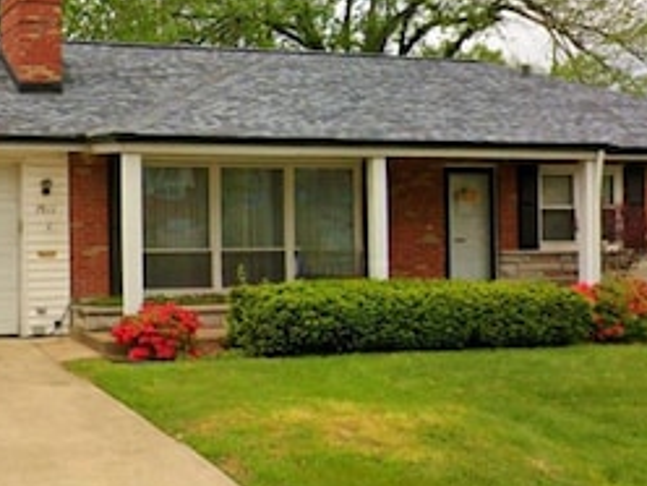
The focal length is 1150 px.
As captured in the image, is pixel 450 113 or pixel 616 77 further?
pixel 616 77

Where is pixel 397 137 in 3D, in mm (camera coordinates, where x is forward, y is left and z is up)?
(15803, -998, 1445)

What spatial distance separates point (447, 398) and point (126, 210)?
5.28 m

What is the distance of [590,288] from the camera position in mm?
15247

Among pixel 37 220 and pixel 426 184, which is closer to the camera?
pixel 37 220

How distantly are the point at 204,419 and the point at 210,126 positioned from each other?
249 inches

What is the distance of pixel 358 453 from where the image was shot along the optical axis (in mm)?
8279

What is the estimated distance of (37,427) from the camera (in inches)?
351

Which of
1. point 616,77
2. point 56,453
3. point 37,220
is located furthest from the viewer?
point 616,77

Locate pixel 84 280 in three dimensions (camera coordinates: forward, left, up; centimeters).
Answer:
(1488, 312, -50)

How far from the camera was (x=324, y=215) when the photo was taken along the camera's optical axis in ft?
55.2

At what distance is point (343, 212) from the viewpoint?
55.6 ft

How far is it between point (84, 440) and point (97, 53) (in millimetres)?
10991

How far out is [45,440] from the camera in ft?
27.8

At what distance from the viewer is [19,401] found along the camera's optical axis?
990 cm

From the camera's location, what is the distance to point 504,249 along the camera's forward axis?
1800 centimetres

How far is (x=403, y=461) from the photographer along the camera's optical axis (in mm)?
8167

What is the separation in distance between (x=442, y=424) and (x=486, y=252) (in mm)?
8921

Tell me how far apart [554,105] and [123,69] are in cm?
705

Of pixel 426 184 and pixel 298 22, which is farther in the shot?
pixel 298 22

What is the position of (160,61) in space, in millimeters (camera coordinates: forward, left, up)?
(18578, 2667, 2965)

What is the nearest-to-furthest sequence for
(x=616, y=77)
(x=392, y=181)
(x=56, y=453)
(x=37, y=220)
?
(x=56, y=453), (x=37, y=220), (x=392, y=181), (x=616, y=77)

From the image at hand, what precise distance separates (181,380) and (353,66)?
32.5 ft
